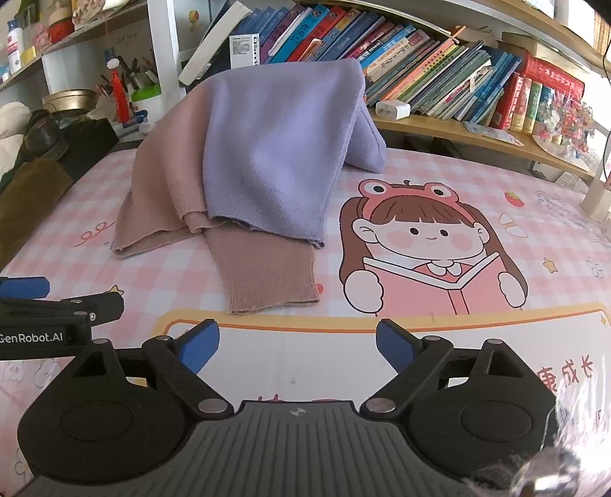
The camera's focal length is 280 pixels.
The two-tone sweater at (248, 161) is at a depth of 10.6 inches.
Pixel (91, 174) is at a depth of 16.4 inches.
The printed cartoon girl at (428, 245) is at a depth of 10.6 inches.
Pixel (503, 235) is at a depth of 11.1 inches.
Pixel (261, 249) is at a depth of 10.2 inches.
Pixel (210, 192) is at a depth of 11.1 inches.
